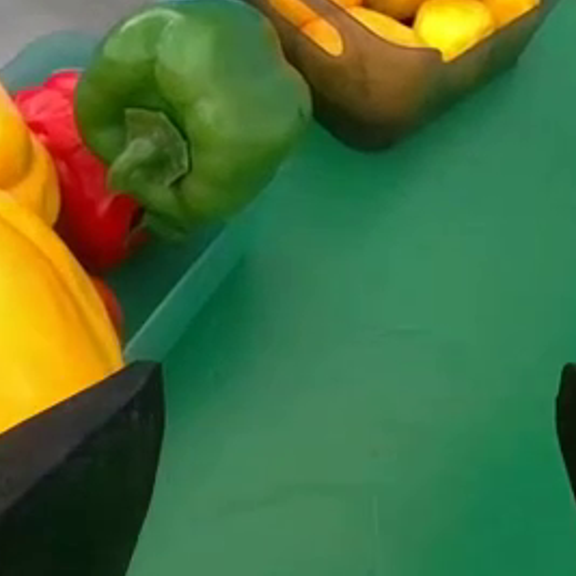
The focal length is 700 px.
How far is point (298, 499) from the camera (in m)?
0.287
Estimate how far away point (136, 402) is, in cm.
8.9
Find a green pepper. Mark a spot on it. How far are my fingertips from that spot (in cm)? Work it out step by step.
Where the fingertips would meet: at (364, 397), depth ≈ 11.0 cm
Green pepper: at (195, 102), depth ≈ 22.3 cm
Ahead = object depth - fingertip depth = 22.3 - 11.0 = 11.3 cm
Right of the fingertips ≈ -4.3 cm
Down from the fingertips ≈ -7.4 cm
Total distance = √(ahead² + right² + down²) = √(11.3² + (-4.3)² + (-7.4)²) = 14.2 cm
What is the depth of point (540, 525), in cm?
29.7
